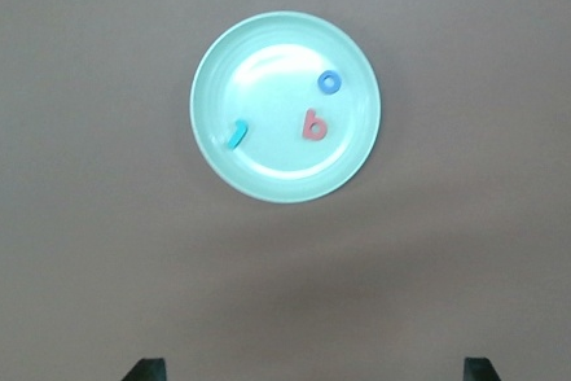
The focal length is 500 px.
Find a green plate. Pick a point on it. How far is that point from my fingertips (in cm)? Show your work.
Where the fingertips would meet: pixel (316, 369), depth ≈ 16.4 cm
Green plate: pixel (285, 105), depth ≈ 54.4 cm
Ahead = object depth - fingertip depth = 54.4 - 16.4 = 38.0 cm
Right of the fingertips ≈ -5.8 cm
Down from the fingertips ≈ -14.2 cm
Distance = sqrt(ahead^2 + right^2 + down^2) = sqrt(38.0^2 + (-5.8)^2 + (-14.2)^2) = 41.0 cm
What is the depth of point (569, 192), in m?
0.58
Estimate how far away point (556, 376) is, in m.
0.62
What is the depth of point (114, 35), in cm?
52.6
